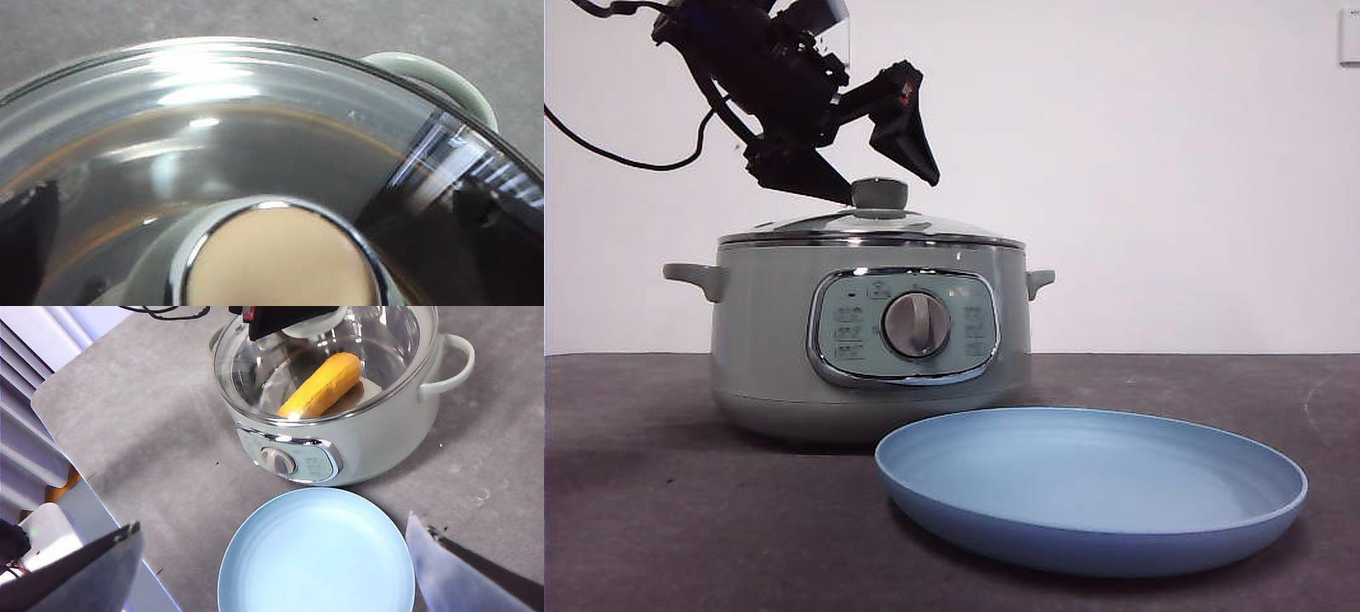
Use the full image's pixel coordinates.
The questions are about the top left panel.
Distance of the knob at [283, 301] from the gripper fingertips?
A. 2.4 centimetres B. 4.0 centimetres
A
